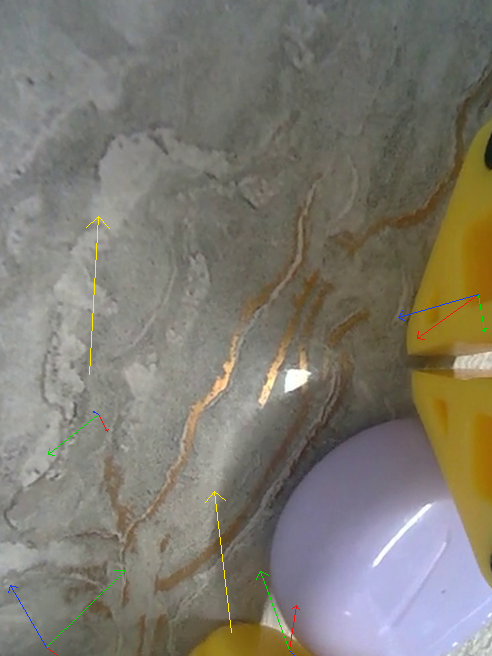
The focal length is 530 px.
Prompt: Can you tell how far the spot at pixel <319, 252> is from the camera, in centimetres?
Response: 8.1 cm

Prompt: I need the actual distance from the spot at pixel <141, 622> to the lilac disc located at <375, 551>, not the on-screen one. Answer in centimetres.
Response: 4.6 cm

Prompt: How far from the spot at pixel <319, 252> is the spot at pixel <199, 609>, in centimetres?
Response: 7.0 cm

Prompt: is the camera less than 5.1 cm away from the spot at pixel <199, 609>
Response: no

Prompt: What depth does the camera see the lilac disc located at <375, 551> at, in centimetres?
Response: 7.9 cm

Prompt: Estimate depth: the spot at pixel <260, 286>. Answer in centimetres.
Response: 8.0 cm

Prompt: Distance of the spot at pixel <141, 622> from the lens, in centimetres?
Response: 9.3 cm

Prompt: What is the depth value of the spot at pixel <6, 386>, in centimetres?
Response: 7.1 cm

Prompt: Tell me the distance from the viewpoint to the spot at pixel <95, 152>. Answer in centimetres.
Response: 6.6 cm

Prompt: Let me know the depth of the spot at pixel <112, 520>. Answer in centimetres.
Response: 8.4 cm

